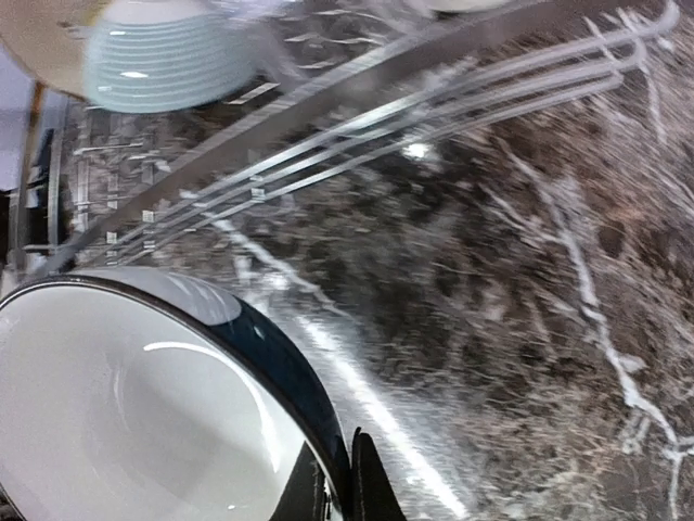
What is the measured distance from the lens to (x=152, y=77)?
147 millimetres

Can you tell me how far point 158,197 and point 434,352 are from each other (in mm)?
249

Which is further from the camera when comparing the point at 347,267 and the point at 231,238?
the point at 231,238

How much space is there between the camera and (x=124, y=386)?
107 millimetres

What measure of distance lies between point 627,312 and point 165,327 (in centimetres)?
18.7

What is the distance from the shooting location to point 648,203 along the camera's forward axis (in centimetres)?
13.0

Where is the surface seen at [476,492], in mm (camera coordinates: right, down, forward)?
(74, 121, 161)

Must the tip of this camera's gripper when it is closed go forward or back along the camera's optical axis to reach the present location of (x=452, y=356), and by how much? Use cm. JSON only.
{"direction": "forward", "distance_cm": 7.9}

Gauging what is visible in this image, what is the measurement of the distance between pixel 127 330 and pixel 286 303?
0.13 metres

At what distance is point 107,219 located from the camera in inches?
13.05

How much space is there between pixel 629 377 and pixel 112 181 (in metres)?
0.44

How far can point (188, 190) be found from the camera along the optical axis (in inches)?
10.57

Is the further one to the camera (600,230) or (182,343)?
(600,230)

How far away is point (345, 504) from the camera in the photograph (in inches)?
2.76

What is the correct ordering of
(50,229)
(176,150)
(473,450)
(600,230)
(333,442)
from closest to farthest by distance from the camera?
(333,442) < (600,230) < (473,450) < (176,150) < (50,229)

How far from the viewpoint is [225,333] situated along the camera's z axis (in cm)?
6.7

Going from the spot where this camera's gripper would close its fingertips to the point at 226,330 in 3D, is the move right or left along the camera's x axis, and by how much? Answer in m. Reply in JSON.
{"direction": "left", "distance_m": 0.021}

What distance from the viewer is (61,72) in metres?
0.22

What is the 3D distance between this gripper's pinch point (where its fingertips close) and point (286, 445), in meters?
0.02

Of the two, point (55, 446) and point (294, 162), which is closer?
point (55, 446)

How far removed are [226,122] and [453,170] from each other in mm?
170

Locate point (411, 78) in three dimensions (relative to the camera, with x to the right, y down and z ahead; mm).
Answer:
(41, -100, 185)

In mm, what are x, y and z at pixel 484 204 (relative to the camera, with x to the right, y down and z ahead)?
(71, -27, 169)

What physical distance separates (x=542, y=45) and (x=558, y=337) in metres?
0.15

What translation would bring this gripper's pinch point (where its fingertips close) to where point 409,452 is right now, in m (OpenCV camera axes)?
(0.039, 0.051, 0.086)

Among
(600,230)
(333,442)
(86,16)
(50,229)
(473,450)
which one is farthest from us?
(50,229)

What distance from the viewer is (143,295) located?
66 millimetres
